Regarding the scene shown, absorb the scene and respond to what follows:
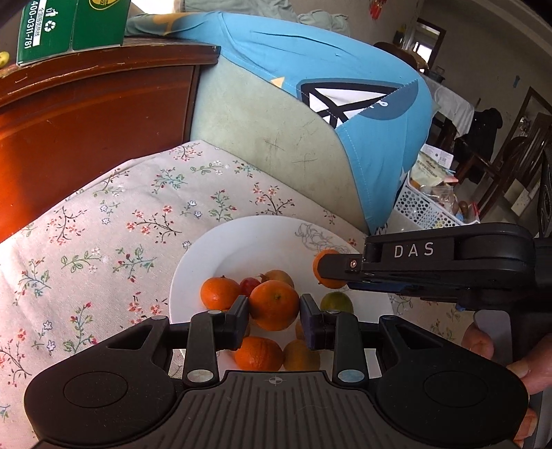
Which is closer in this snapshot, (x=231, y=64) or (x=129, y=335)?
(x=129, y=335)

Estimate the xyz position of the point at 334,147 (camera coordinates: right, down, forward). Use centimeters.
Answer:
(6.8, -10.8, 28.6)

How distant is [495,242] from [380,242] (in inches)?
2.21

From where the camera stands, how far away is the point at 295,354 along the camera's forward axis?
166mm

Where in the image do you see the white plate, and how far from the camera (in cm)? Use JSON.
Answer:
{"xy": [248, 241], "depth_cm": 25.2}

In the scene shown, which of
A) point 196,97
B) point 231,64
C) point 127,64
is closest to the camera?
point 127,64

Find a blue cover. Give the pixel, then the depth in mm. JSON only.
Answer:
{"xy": [310, 61], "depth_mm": 246}

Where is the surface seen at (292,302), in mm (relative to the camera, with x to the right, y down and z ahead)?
(9, 36, 144)

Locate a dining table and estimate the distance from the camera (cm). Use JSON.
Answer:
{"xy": [452, 103], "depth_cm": 158.6}

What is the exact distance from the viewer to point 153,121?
0.300 meters

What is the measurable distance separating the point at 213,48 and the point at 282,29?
0.103 meters

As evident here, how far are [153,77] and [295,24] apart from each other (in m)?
0.191

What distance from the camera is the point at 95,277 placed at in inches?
7.34

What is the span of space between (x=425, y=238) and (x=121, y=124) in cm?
33.4

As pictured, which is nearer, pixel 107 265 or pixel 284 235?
pixel 107 265

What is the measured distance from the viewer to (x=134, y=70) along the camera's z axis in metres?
0.217

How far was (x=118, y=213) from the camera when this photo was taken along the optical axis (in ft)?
0.789

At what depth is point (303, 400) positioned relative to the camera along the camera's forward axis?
0.171 feet

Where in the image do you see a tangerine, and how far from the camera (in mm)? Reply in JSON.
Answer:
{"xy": [274, 304], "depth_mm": 141}

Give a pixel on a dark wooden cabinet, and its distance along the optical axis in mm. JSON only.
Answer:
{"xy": [86, 114], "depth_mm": 202}

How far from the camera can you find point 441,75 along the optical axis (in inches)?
118.28

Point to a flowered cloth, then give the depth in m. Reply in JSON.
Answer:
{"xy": [102, 213], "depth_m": 0.233}

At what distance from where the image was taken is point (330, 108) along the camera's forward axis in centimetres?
26.3
